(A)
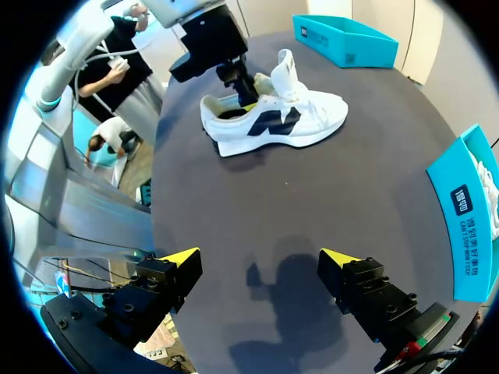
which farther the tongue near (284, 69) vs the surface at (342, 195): the surface at (342, 195)
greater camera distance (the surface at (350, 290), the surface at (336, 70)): the surface at (336, 70)
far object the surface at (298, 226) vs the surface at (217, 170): the surface at (217, 170)
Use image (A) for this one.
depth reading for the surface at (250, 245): 26 cm
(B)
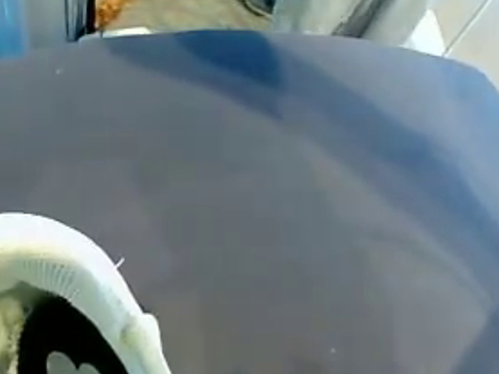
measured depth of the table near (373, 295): 24 cm
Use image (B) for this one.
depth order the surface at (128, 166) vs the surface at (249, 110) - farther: the surface at (249, 110)
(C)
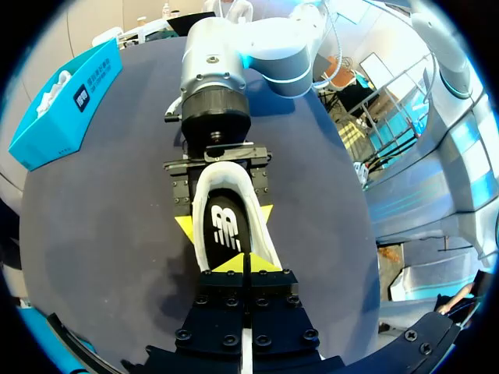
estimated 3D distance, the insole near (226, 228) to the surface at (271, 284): 13 cm
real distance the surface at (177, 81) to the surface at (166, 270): 42 cm
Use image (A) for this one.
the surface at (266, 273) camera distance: 24 cm
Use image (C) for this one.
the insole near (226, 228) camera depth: 20 cm
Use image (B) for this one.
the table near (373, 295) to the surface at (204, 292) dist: 12 cm
